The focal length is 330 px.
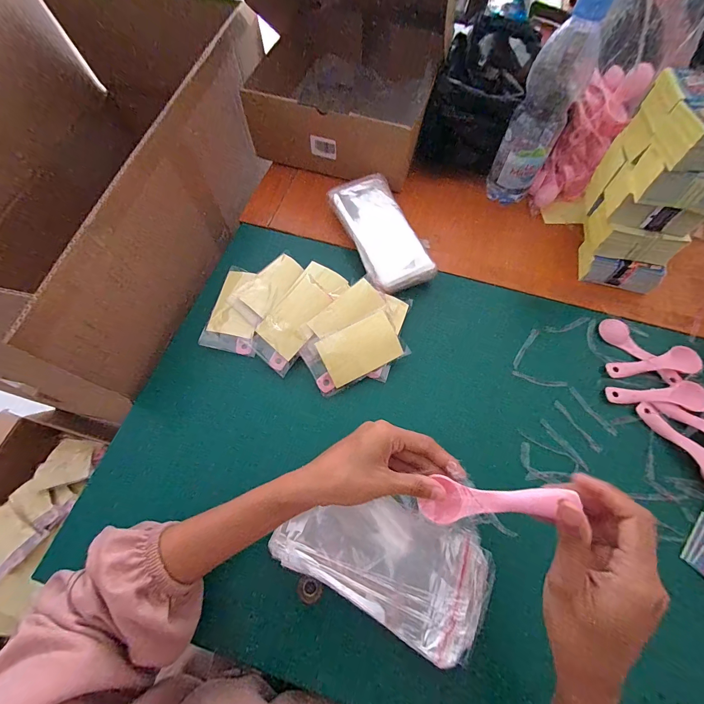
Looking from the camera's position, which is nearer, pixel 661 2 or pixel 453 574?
pixel 453 574

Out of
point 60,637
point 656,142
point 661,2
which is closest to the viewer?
point 60,637

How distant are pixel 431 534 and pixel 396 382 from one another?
6.58 inches

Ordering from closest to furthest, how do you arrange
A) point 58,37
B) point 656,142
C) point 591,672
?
1. point 591,672
2. point 656,142
3. point 58,37

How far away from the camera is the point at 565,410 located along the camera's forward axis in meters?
0.399

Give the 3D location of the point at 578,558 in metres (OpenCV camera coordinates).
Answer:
(0.141, 0.129, 0.207)

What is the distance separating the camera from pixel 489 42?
0.489 meters

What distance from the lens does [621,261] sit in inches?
17.36

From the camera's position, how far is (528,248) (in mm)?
489

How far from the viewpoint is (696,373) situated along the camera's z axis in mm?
406

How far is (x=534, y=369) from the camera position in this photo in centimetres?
41.8

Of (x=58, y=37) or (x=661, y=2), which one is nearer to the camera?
(x=661, y=2)

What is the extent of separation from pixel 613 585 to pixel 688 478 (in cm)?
27.4

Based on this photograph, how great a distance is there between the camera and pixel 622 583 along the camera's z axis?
194 millimetres

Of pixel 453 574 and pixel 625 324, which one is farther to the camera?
pixel 625 324

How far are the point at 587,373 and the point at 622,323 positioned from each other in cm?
9.1

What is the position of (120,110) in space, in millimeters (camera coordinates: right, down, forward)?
(-482, -504, 692)

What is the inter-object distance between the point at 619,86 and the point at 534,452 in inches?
20.05

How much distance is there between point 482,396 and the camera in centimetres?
40.4

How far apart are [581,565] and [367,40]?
2.579ft

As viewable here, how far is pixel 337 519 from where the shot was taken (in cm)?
33.2

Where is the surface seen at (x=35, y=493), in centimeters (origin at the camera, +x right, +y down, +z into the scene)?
(-57.4, 25.6, 60.2)

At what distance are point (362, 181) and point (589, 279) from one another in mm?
352
